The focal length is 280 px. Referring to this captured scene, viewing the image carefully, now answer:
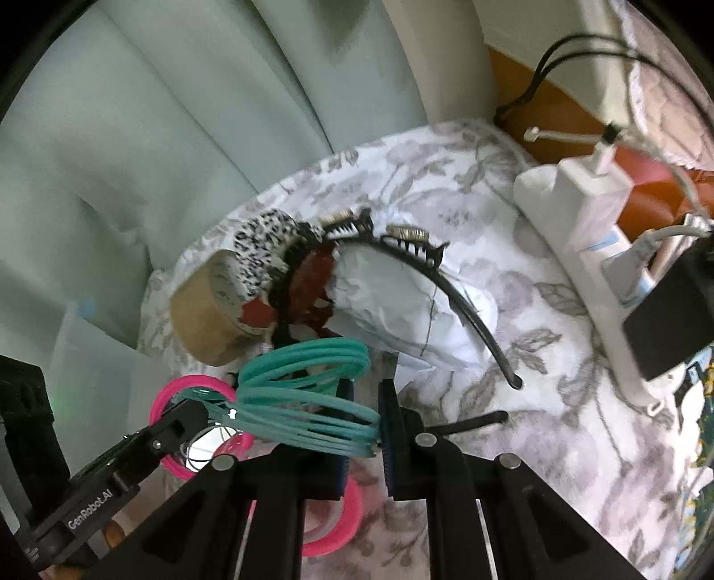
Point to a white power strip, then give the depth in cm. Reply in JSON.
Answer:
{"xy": [586, 276], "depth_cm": 12.7}

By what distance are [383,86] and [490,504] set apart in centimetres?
35.1

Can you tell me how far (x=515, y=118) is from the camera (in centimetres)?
18.4

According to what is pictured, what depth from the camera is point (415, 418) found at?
0.300 feet

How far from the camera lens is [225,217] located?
1.161ft

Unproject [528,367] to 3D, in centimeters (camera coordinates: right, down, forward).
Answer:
(9.9, 3.3, 13.9)

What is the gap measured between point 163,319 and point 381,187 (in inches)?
14.39

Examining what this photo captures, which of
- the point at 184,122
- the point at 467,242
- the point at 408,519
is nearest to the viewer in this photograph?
the point at 408,519

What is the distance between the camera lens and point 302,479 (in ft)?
0.215

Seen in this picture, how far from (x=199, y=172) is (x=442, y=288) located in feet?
1.157

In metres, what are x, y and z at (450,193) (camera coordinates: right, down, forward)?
(0.079, -0.106, 0.219)

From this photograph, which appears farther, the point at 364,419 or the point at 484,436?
the point at 484,436

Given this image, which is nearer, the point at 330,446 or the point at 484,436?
the point at 330,446

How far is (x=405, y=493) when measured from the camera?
64mm

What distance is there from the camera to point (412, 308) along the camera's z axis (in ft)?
0.352

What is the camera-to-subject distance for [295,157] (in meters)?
0.291

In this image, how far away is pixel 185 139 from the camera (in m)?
0.239

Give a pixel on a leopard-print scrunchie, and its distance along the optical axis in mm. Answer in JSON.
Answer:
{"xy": [260, 250], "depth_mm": 196}

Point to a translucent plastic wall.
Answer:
(89, 348)

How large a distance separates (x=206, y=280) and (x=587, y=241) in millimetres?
249

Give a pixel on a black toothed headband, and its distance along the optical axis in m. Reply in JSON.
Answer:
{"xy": [446, 286], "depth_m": 0.100}

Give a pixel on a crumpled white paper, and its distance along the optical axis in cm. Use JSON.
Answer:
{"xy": [392, 312], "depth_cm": 11.1}
